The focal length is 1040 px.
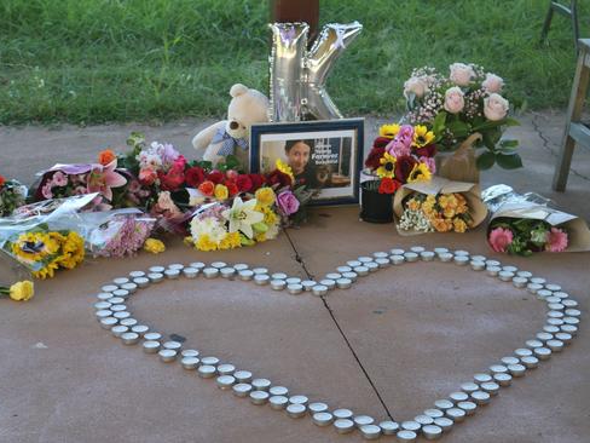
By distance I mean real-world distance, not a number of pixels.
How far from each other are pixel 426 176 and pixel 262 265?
2.68 ft

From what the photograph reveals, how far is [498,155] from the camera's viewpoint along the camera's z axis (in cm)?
443

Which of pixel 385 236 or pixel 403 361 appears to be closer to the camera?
pixel 403 361

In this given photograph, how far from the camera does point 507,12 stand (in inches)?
316

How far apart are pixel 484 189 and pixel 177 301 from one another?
178 centimetres

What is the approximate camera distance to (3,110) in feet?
19.8

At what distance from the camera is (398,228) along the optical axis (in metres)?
4.31

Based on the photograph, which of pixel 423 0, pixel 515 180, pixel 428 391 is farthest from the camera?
pixel 423 0

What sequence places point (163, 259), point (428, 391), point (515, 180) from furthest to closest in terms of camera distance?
point (515, 180)
point (163, 259)
point (428, 391)

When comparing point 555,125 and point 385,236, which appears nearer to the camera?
point 385,236

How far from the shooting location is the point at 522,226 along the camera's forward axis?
162 inches

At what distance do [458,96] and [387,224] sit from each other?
2.01 feet

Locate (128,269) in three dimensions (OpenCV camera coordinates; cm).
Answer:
(-62, 18, 389)

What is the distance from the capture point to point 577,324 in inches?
136

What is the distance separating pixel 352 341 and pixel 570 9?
175 inches

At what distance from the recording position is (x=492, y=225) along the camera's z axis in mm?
4164

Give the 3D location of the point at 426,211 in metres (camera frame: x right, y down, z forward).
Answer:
(0.54, -0.04, 4.26)

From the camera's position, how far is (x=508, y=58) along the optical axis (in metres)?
7.31

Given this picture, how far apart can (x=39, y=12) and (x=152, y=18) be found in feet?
2.76

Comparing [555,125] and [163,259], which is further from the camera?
[555,125]

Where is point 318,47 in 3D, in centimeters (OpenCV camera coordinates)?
(11, -77, 465)

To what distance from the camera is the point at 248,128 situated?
4.59 meters

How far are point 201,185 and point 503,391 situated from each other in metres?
1.64
